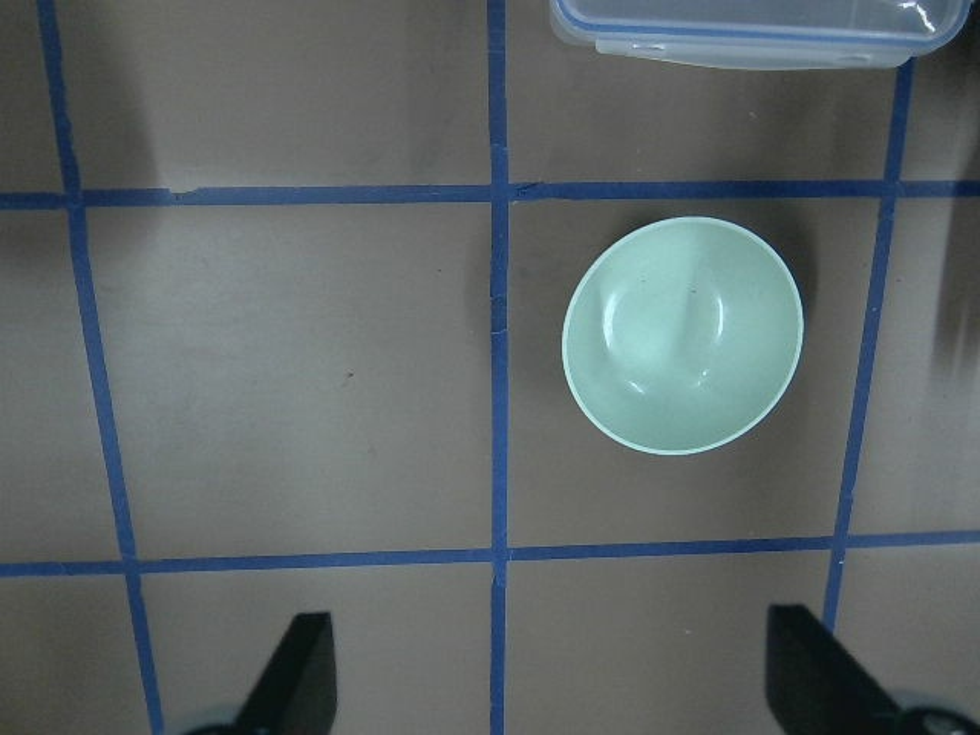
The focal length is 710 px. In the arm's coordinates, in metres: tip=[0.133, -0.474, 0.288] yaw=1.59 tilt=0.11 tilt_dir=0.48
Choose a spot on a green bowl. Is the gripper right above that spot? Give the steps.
Green bowl: at (682, 337)
Spot straight below the gripper: (489, 362)
Offset right in the picture ≈ 0.120 m
Offset up in the picture ≈ 0.014 m
Picture right, in the arm's axes = (cos(yaw), sin(yaw)) = (cos(1.59), sin(1.59)) = (-0.019, 1.000)
Picture up, in the arm's axes = (-sin(yaw), cos(yaw)) = (-1.000, -0.019)
Move = offset right * picture right + offset up * picture up = 0.120 * (-0.019, 1.000) + 0.014 * (-1.000, -0.019) = (-0.016, 0.120) m
New position = tip + move = (0.133, -0.474) + (-0.016, 0.120) = (0.117, -0.354) m
Length of the move = sqrt((-0.016)^2 + 0.120^2) = 0.121 m
Lined up (within 0.02 m)? 0.121 >= 0.02, so no
